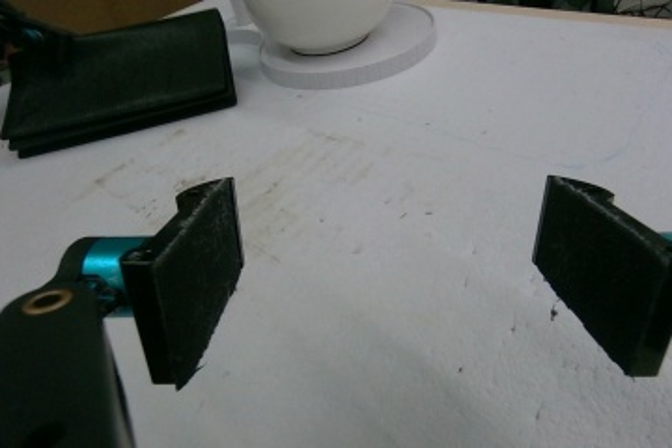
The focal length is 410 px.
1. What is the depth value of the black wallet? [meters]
0.337
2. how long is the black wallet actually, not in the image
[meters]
0.186
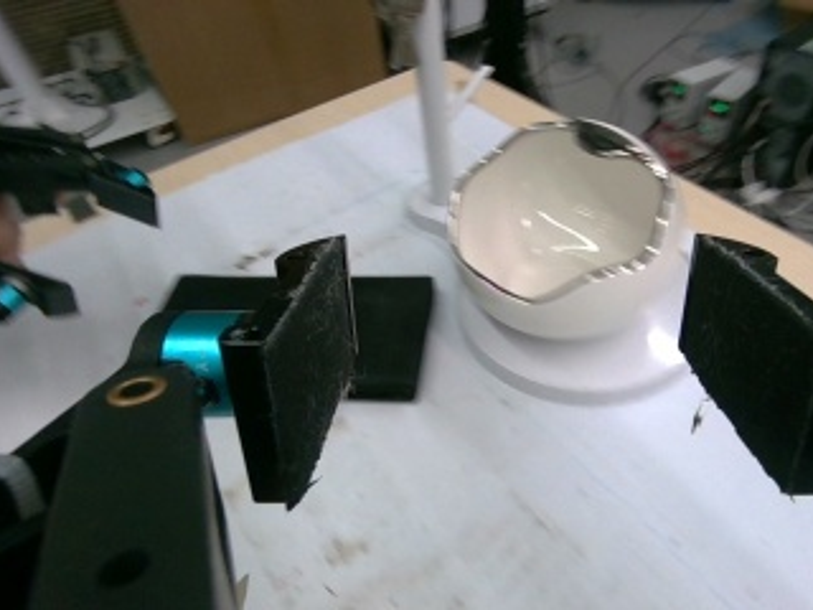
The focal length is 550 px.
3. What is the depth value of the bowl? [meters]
0.369
